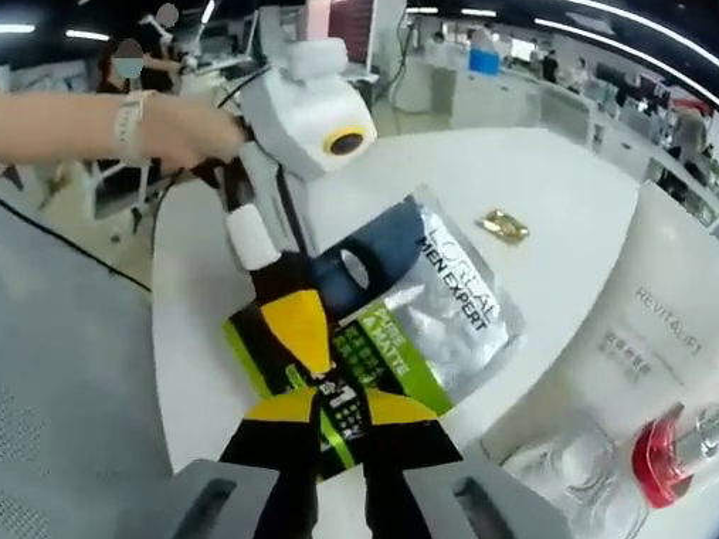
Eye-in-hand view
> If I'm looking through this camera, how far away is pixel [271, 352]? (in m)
0.17 meters
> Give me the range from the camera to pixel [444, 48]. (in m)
2.52 meters
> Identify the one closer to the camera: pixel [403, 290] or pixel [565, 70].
pixel [403, 290]
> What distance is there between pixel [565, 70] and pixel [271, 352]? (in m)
4.62 meters
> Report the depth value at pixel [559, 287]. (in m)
0.28 meters
